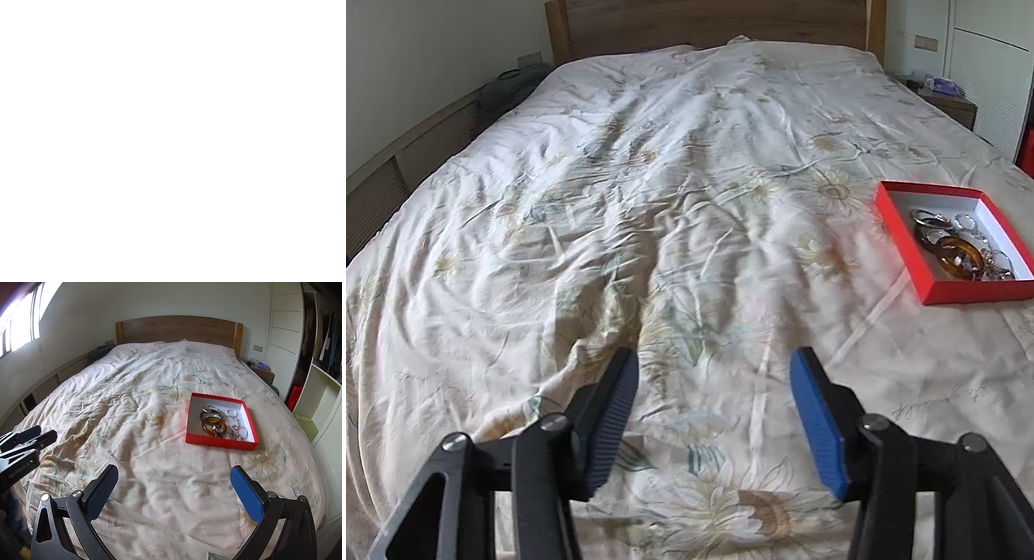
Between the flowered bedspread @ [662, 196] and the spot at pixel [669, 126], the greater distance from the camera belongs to the spot at pixel [669, 126].
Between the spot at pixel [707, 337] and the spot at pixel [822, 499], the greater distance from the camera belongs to the spot at pixel [707, 337].
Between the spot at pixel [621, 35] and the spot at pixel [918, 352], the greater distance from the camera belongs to the spot at pixel [621, 35].
